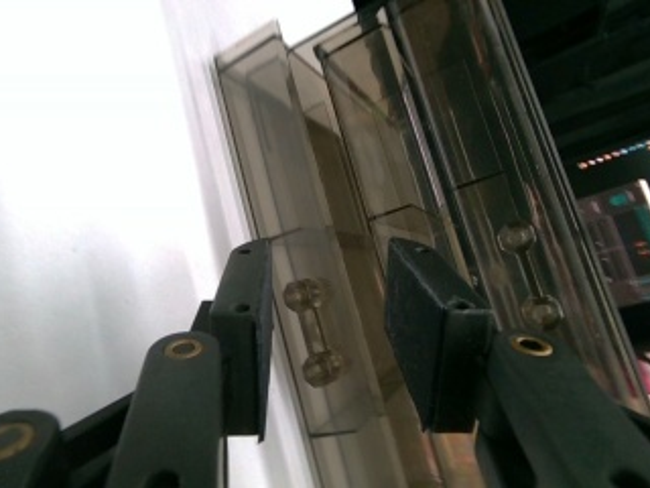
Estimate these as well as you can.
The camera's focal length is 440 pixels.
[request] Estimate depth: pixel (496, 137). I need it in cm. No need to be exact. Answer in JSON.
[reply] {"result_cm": 16}
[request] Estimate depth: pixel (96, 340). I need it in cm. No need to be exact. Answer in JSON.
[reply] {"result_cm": 10}
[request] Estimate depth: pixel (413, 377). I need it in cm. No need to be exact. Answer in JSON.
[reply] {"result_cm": 9}
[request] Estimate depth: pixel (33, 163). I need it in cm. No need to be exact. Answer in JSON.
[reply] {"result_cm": 10}
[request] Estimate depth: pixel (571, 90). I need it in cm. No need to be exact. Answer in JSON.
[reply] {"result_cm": 189}
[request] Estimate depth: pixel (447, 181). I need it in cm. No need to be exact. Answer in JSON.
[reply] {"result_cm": 16}
